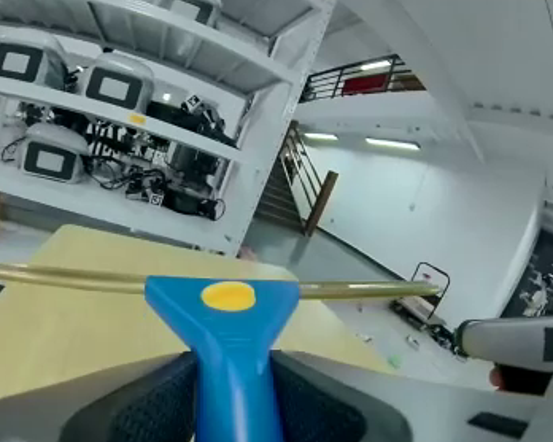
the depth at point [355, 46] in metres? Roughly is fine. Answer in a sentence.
Relative to the camera, point [355, 46] sits at a depth of 5.0 meters.
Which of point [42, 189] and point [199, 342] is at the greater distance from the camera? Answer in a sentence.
Of point [42, 189] and point [199, 342], the camera is farther from point [42, 189].
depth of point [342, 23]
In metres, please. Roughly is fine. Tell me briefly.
The image puts point [342, 23] at a depth of 5.2 meters.
